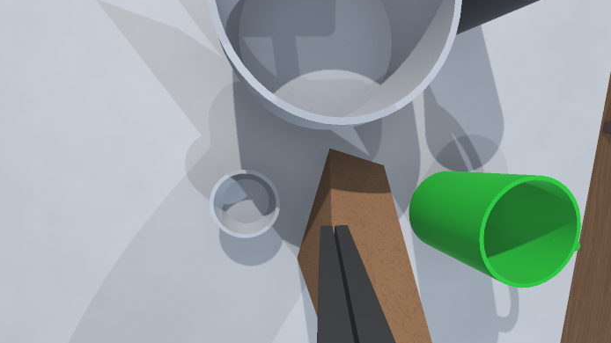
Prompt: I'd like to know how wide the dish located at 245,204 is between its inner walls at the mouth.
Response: 5 cm

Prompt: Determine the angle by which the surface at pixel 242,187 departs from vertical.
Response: 90°

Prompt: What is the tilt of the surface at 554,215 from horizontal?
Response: 90°

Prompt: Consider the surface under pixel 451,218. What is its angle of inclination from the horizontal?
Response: 90°

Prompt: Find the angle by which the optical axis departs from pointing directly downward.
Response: 8°

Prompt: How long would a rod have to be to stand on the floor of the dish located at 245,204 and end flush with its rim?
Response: 2 cm

